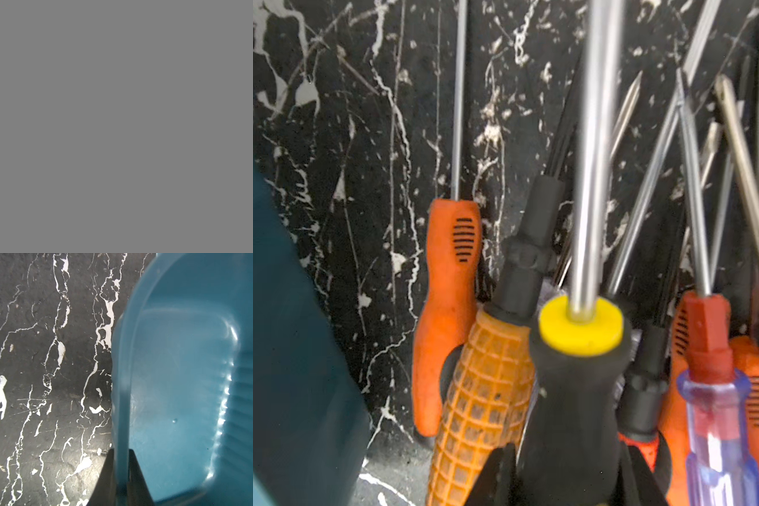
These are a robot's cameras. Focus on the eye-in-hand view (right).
Operator: Estimate the real-world distance between the spot at (257, 21) and the spot at (742, 223). [metres]
Robot: about 0.181 meters
Operator: Estimate the real-world distance between the spot at (621, 465) and the spot at (692, 370). [metres]
Robot: about 0.051 meters
Operator: Estimate the real-world distance between the spot at (402, 302) and the spot at (726, 64). [metres]
Robot: about 0.141 meters
Operator: Given 0.3 meters, is the spot at (402, 302) nearer the camera than that? Write 1 for yes and 0 for no.
Robot: 1
Operator: Range to the spot at (726, 64) in metres?
Robot: about 0.113 meters
Operator: Do you think the spot at (708, 253) or the spot at (621, 465) is closer to the camera?
Robot: the spot at (621, 465)
Operator: Taking the spot at (692, 370) as the reference, how far behind it is the spot at (257, 21) in depth in metres?
Robot: about 0.038 meters
